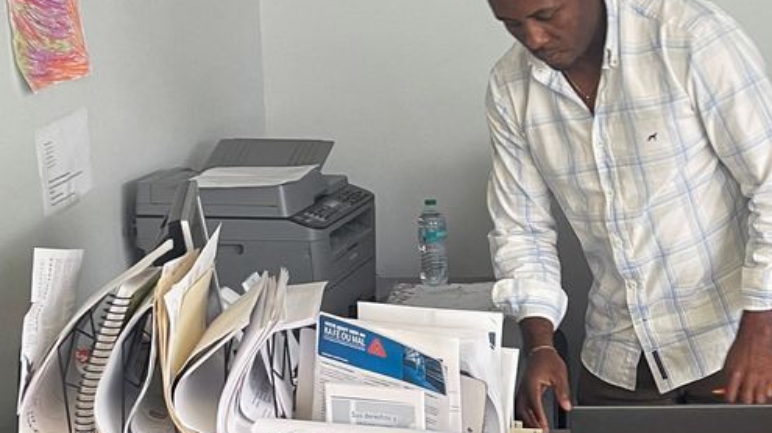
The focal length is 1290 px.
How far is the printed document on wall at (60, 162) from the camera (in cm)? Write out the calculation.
Endpoints: (61, 118), (70, 206)
Actual span ≈ 15.7 cm
Span in pixels = √((70 - 61)² + (206 - 118)²) = 88 px
Distance from the camera = focal length × actual span / span in pixels = 1290 × 15.7 / 88 = 230.1 cm
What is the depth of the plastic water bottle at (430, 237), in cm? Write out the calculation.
Endpoints: (431, 198), (433, 285)
Actual span ≈ 22.4 cm
Span in pixels = √((433 - 431)² + (285 - 198)²) = 87 px
Distance from the camera = focal length × actual span / span in pixels = 1290 × 22.4 / 87 = 332.1 cm
